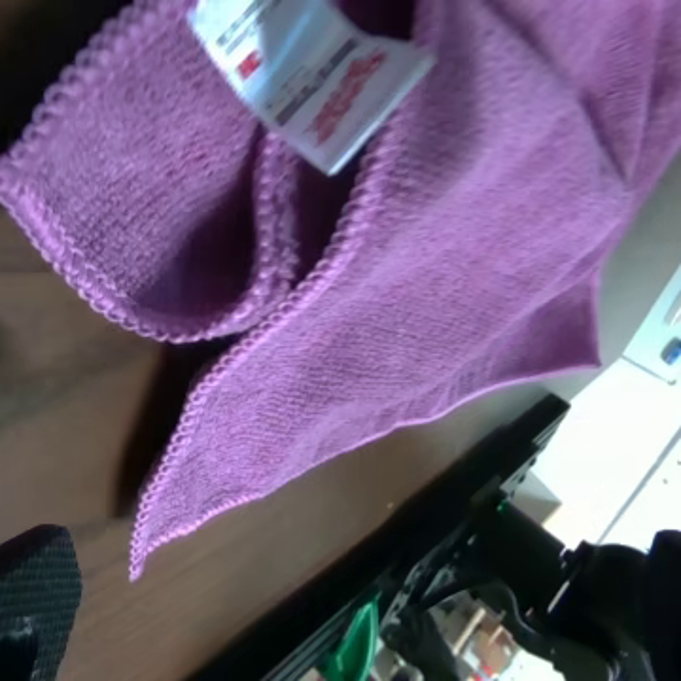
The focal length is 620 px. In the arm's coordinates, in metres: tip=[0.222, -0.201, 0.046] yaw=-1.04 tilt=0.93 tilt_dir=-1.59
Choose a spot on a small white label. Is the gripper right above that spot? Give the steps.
Small white label: pixel (320, 76)
Going straight down, the gripper lands at: (111, 350)
Error right in the image ≈ 0.037 m
Error up in the image ≈ 0.050 m
Image right, in the arm's axes = (cos(yaw), sin(yaw)) = (cos(-1.04), sin(-1.04)) = (0.506, -0.862)
Image up, in the arm's axes = (-sin(yaw), cos(yaw)) = (0.862, 0.506)
Move = error right × image right + error up × image up = 0.037 × (0.506, -0.862) + 0.050 × (0.862, 0.506) = (0.062, -0.007) m
New position = tip + move = (0.222, -0.201) + (0.062, -0.007) = (0.284, -0.208) m
Distance to move = √(0.062² + (-0.007)²) = 0.062 m
Lined up (within 0.02 m)? 0.062 ≥ 0.02, so no
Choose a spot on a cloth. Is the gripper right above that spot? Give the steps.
Cloth: pixel (392, 311)
Going straight down, the gripper lands at: (111, 350)
Error right in the image ≈ 0.074 m
Error up in the image ≈ -0.041 m, ignoring height (the point only appears above the landing spot because of the viewpoint)
Image right, in the arm's axes = (cos(yaw), sin(yaw)) = (cos(-1.04), sin(-1.04)) = (0.506, -0.862)
Image up, in the arm's axes = (-sin(yaw), cos(yaw)) = (0.862, 0.506)
Move = error right × image right + error up × image up = 0.074 × (0.506, -0.862) + (-0.041) × (0.862, 0.506) = (0.002, -0.085) m
New position = tip + move = (0.222, -0.201) + (0.002, -0.085) = (0.224, -0.286) m
Distance to move = √(0.002² + (-0.085)²) = 0.085 m
Lined up (within 0.02 m)? 0.085 ≥ 0.02, so no
